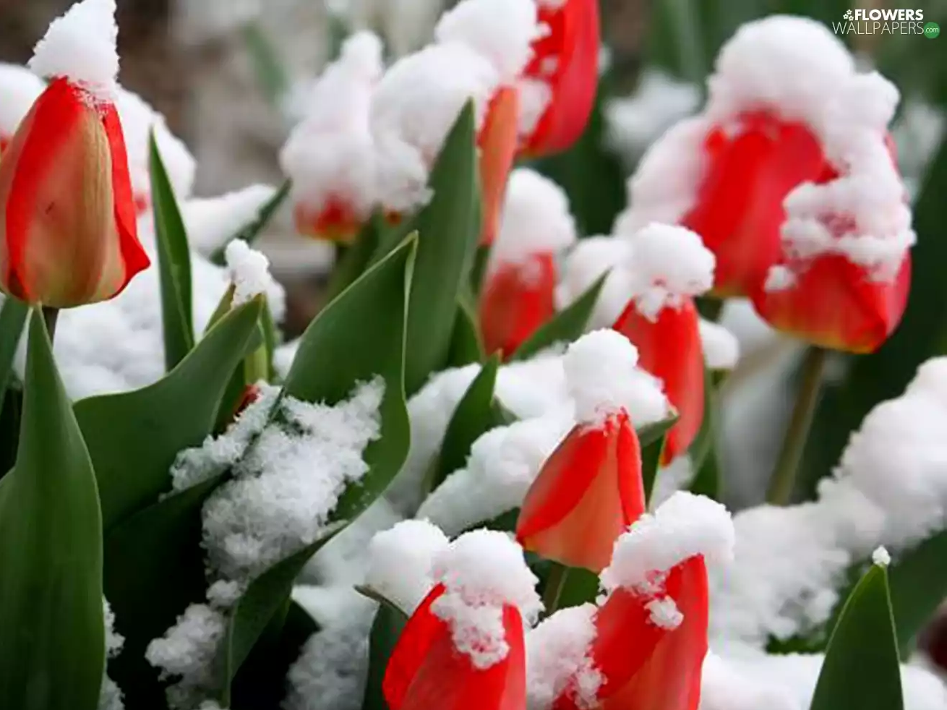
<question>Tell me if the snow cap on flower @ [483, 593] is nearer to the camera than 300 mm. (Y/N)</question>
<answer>N.</answer>
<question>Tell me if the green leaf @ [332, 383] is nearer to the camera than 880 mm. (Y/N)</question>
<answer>Y.</answer>
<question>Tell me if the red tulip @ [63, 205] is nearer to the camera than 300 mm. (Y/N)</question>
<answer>N.</answer>
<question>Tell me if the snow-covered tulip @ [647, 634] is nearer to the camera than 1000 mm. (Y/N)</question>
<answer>Y.</answer>
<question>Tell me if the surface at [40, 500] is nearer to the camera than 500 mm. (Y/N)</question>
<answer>N.</answer>
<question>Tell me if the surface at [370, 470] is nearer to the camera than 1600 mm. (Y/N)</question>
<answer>Y.</answer>
